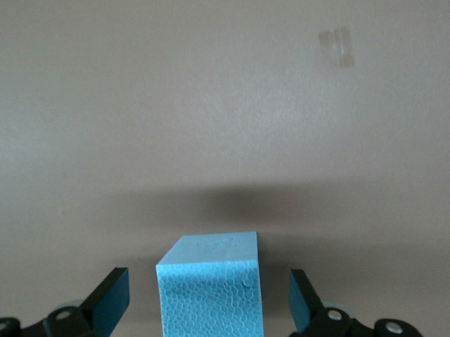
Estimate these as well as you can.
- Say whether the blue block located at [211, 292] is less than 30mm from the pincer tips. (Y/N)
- Y
